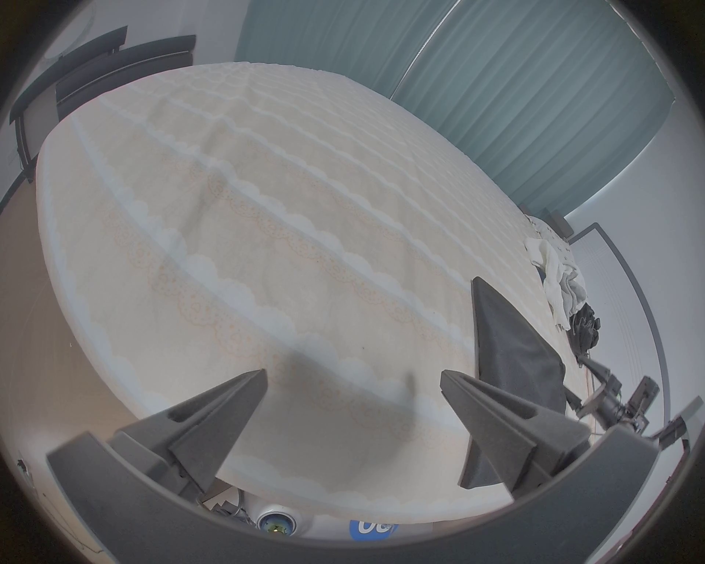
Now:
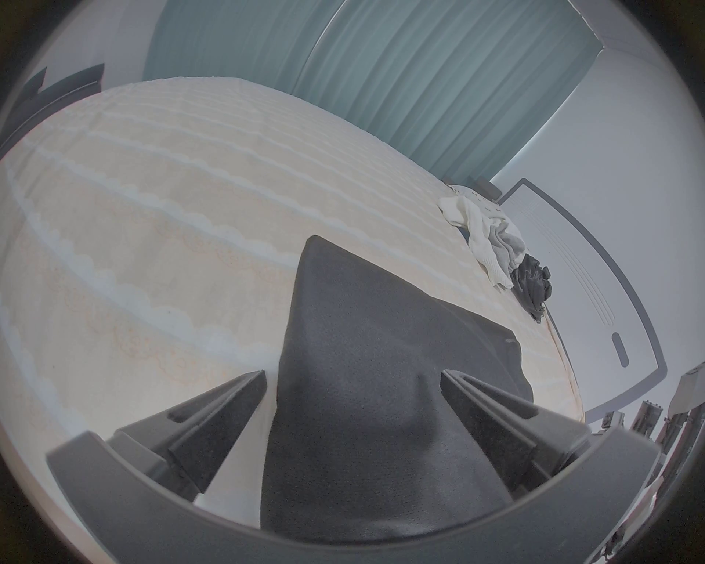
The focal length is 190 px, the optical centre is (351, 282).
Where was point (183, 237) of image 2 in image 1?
[421, 259]
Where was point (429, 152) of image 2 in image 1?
[511, 179]
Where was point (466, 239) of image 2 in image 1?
[542, 280]
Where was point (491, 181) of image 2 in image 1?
[565, 217]
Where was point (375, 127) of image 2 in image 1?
[463, 144]
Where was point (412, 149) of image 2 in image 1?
[496, 172]
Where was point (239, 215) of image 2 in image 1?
[441, 248]
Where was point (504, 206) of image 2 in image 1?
[573, 247]
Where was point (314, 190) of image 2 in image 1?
[464, 229]
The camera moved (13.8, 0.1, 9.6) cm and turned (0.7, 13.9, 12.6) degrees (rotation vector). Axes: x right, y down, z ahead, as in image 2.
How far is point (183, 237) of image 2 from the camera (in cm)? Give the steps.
Same point in image 1: (421, 259)
Lens distortion: too large to triangulate
Depth ~ 10.5 cm
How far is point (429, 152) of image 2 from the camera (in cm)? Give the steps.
Same point in image 1: (511, 179)
Lens distortion: too large to triangulate
Depth ~ 125.7 cm
